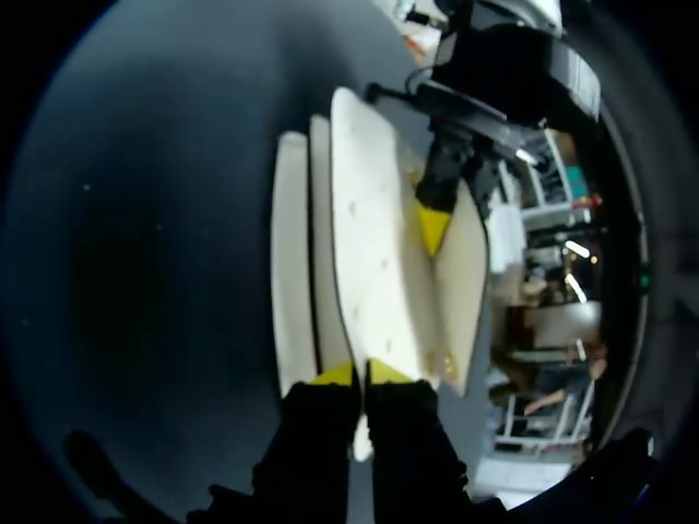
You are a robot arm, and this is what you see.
Which one is closer up, pixel (296, 82) or pixel (240, 376)?
A) pixel (240, 376) B) pixel (296, 82)
A
I need to know which is nearer the camera, pixel (261, 262) or pixel (516, 273).
A) pixel (261, 262) B) pixel (516, 273)
A
Need the farther of pixel (519, 234) and pixel (379, 262) from the camera.
A) pixel (379, 262) B) pixel (519, 234)
B
the depth at pixel (481, 287)?
A) 207mm B) 109mm C) 393mm
B
